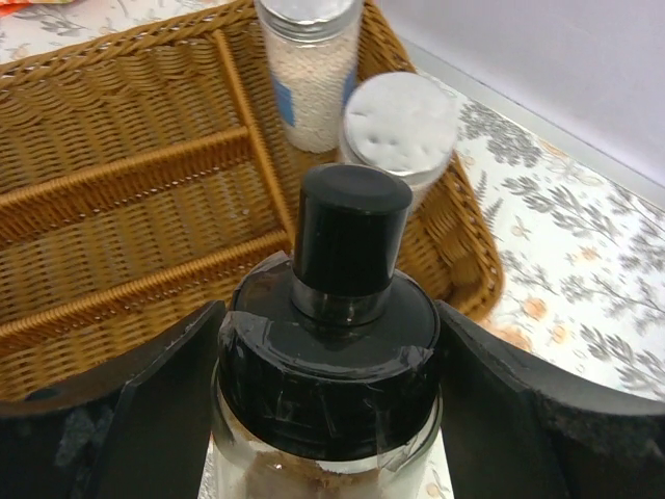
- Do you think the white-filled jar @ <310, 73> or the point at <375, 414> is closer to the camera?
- the point at <375, 414>
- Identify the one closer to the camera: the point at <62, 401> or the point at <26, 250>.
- the point at <62, 401>
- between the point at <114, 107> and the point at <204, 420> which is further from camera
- the point at <114, 107>
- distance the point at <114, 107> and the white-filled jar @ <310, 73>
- 197 mm
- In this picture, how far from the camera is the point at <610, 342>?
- 360 mm
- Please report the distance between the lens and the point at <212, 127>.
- 376 mm
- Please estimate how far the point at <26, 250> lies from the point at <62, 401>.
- 337 mm
